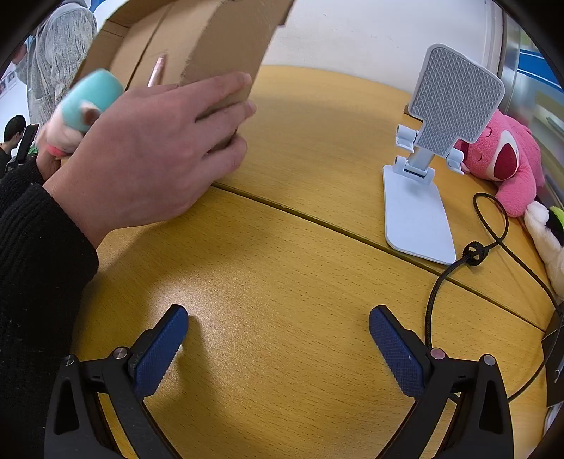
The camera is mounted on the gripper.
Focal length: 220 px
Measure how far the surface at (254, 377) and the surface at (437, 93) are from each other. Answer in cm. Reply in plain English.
The surface at (254, 377) and the surface at (437, 93) are 23.2 centimeters apart.
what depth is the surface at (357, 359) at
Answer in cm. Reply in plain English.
The picture puts the surface at (357, 359) at a depth of 10.9 centimeters.
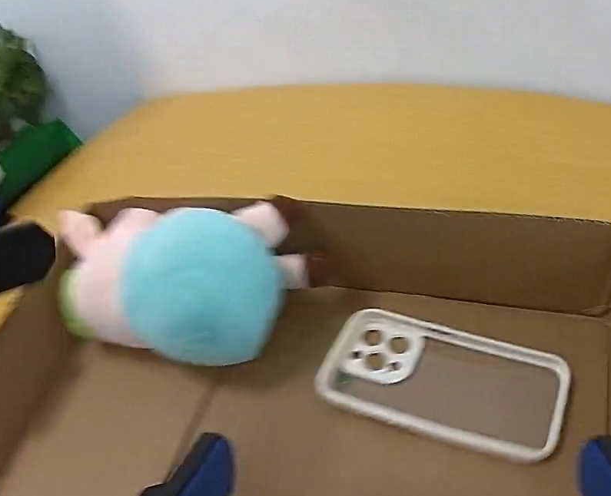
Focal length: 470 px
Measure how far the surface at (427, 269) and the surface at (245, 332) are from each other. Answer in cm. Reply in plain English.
The surface at (427, 269) and the surface at (245, 332) are 12.5 centimeters apart.
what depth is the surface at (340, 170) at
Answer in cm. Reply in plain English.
The picture puts the surface at (340, 170) at a depth of 49.8 centimeters.
